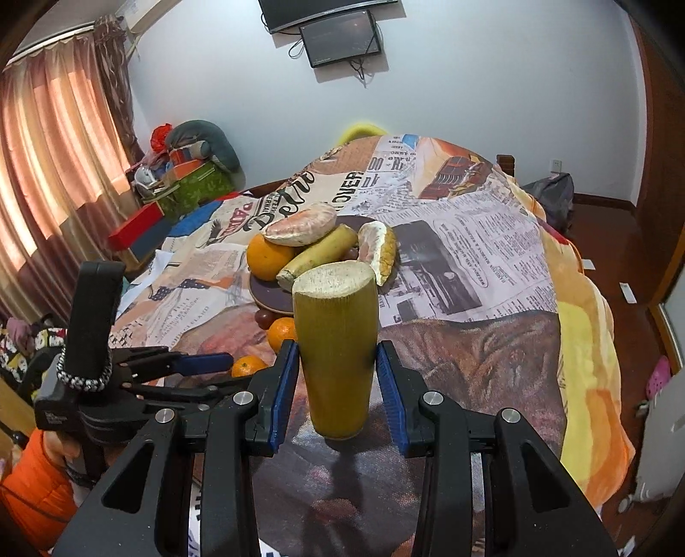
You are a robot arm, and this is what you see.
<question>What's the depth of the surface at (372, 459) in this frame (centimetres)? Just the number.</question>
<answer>15.1</answer>
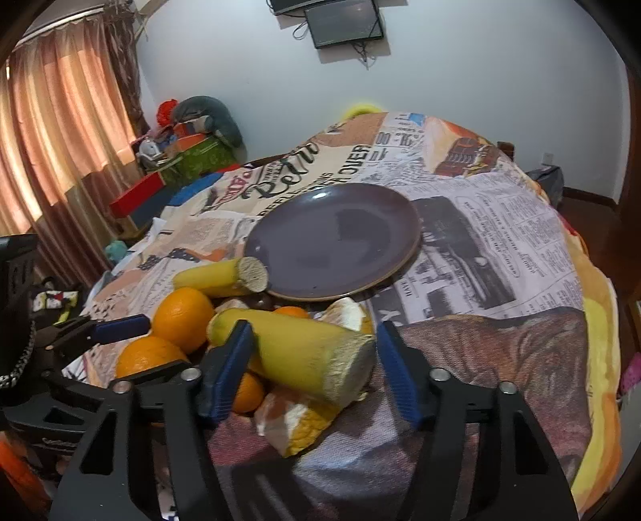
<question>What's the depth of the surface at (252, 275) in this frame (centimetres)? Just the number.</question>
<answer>20.4</answer>
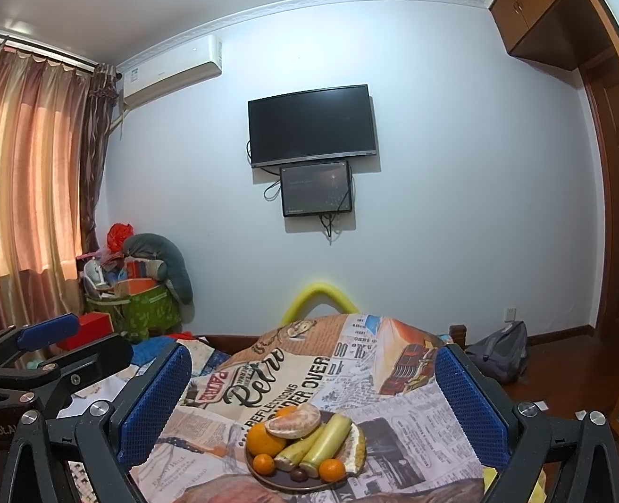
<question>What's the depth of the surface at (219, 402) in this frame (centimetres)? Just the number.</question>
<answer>53.7</answer>
